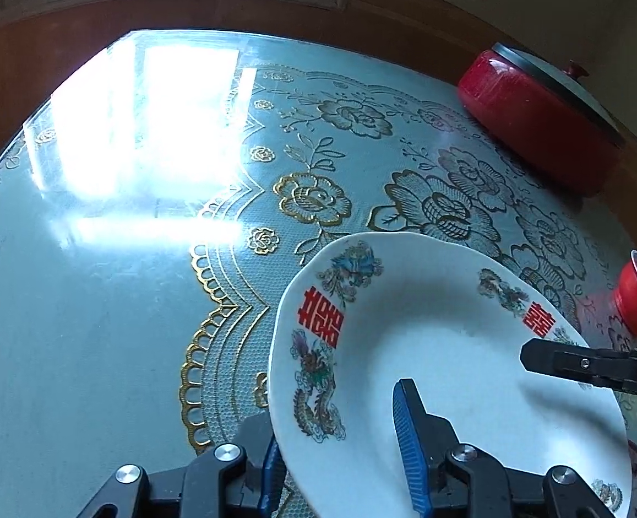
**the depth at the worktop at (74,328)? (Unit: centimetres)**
13.4 centimetres

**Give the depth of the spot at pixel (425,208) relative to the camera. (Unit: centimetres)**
26.7 centimetres

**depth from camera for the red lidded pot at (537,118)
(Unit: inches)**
15.0 inches

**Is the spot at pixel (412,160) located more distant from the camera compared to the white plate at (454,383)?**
Yes

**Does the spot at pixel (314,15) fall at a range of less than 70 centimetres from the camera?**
No

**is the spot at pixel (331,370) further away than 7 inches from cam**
No

